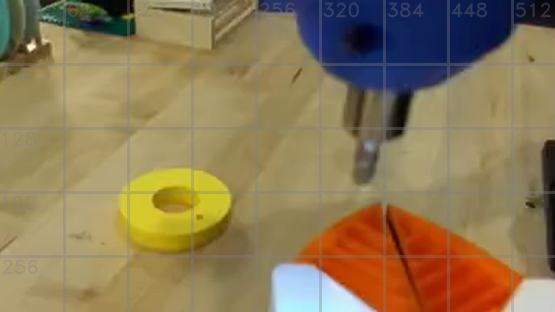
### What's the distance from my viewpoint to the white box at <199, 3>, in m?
0.731

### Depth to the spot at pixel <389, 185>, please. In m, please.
0.511

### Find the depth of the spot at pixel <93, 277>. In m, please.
0.390

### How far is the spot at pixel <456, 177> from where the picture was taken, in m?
0.527

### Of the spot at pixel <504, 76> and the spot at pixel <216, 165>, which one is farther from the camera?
spot at pixel <504, 76>

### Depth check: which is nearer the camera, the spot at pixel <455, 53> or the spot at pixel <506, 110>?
spot at pixel <455, 53>

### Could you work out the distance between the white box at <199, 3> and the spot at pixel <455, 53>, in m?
0.687

